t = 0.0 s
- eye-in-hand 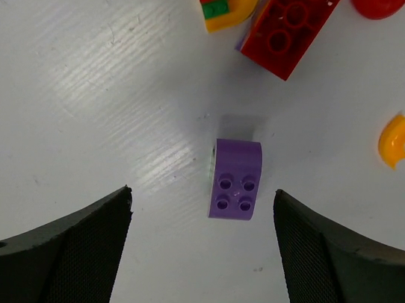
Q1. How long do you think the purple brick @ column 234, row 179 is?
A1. 5.7 cm.

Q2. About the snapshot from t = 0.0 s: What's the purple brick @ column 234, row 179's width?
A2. 3.2 cm.

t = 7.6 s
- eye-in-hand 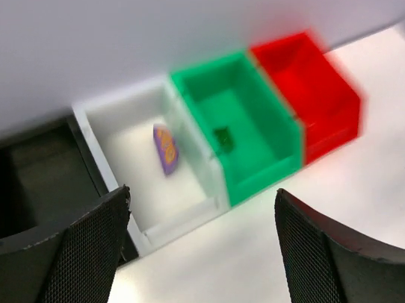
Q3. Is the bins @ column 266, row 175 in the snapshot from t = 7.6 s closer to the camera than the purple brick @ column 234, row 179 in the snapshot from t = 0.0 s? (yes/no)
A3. No.

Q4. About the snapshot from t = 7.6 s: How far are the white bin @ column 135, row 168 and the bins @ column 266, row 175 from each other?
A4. 17.7 cm.

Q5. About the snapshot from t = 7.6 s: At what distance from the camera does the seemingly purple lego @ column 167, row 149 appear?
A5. 38.4 cm.

